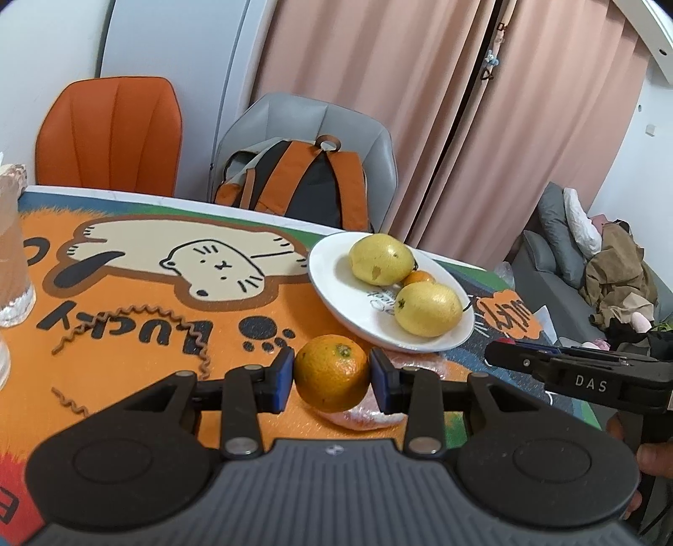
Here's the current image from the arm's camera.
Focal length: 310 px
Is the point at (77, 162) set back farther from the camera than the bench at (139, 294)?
yep
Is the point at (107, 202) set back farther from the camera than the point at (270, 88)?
nope
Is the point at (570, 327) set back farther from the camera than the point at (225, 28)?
yep
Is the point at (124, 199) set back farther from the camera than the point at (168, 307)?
yep
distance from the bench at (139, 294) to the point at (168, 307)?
3.7 centimetres
